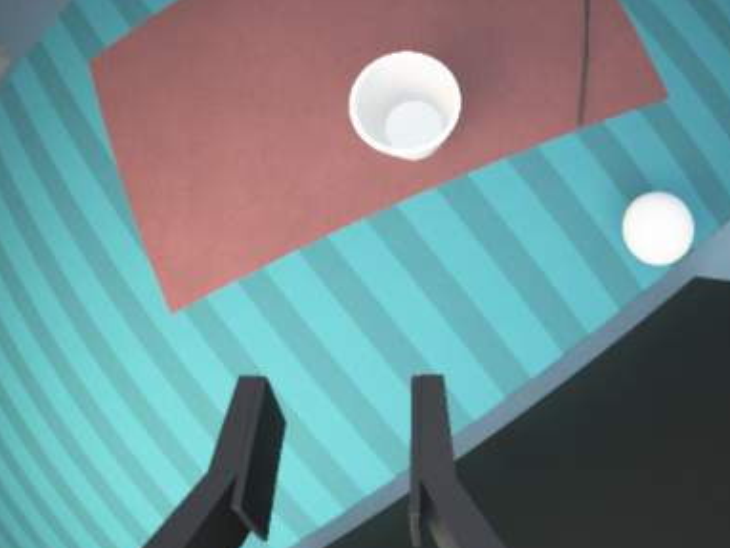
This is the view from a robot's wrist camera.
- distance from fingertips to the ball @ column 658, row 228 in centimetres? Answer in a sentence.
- Distance from the claw tips to the ball @ column 658, row 228 is estimated at 29.6 cm.
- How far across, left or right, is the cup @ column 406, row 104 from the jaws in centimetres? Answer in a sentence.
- For the fingers to line up with the cup @ column 406, row 104, the hand should shift 0.7 cm right.
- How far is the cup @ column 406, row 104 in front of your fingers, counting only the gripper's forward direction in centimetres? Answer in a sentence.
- The fingertips would draw level with the cup @ column 406, row 104 after a forward move of 31.9 cm.
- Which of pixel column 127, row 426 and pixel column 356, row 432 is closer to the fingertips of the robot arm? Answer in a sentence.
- The jaws are nearer to one of pixel column 127, row 426 and pixel column 356, row 432, namely pixel column 356, row 432.
